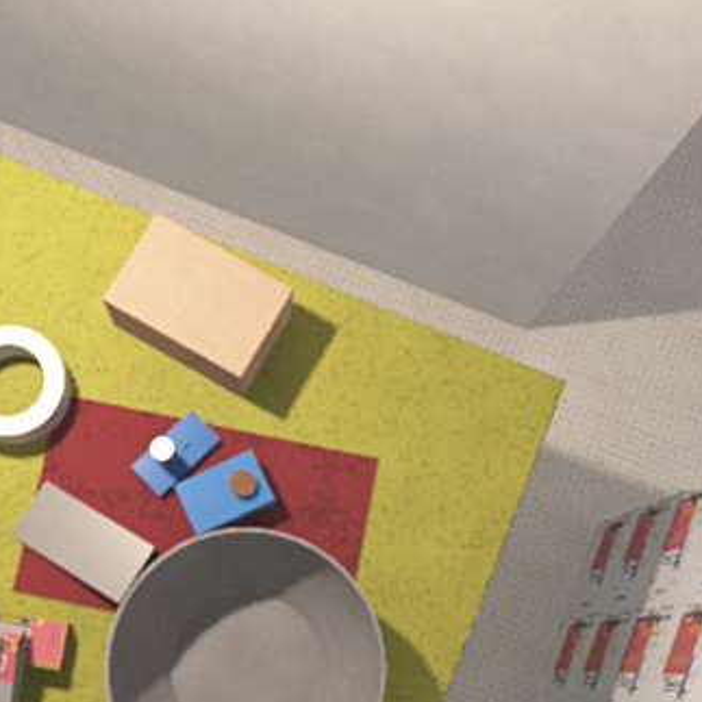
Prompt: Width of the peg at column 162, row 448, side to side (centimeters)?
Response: 2.2 cm

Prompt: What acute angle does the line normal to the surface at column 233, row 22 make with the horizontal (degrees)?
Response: 0°

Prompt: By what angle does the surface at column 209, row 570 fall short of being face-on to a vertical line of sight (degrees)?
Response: 56°

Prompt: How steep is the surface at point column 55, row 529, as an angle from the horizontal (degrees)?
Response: 11°

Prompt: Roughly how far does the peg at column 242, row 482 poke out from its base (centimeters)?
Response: 1.0 cm

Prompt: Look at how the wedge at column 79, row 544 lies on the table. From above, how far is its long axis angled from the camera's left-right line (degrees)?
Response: 31°

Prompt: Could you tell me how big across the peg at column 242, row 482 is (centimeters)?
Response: 2.7 cm

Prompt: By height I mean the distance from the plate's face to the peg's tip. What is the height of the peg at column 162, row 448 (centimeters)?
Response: 4.1 cm

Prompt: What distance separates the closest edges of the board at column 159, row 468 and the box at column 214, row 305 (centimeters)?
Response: 3.9 cm

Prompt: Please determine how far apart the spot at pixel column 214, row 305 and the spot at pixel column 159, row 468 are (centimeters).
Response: 17.8 cm

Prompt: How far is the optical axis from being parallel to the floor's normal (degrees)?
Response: 15°

